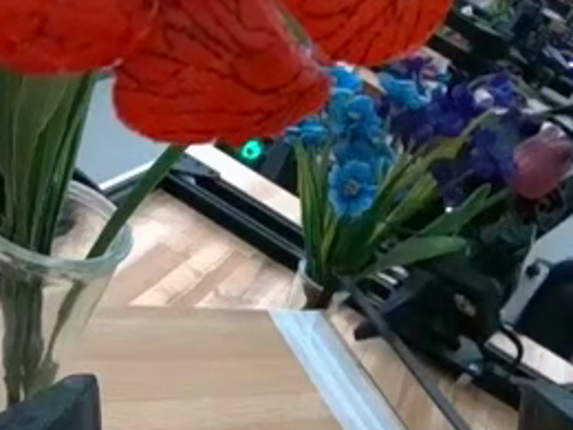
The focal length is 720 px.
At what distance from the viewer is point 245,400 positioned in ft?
1.262

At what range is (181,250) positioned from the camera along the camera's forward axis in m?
0.774

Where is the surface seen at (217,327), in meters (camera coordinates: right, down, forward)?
(-0.043, 0.069, 0.430)

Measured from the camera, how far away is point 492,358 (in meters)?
0.825

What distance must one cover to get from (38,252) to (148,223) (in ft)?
2.020

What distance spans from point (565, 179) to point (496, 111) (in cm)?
14.3

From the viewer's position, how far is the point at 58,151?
0.172 metres

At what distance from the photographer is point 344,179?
1.477 feet

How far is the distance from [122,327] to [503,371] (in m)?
0.553

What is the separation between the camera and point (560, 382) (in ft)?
2.597

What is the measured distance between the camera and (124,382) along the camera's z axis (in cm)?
35.6

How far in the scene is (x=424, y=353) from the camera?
0.796 metres

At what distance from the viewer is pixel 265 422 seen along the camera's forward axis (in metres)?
0.376

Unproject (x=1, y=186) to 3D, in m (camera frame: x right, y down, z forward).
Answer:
(-0.068, -0.007, 0.169)

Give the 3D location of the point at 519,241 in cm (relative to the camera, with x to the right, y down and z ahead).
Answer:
(22.2, 2.7, 69.6)
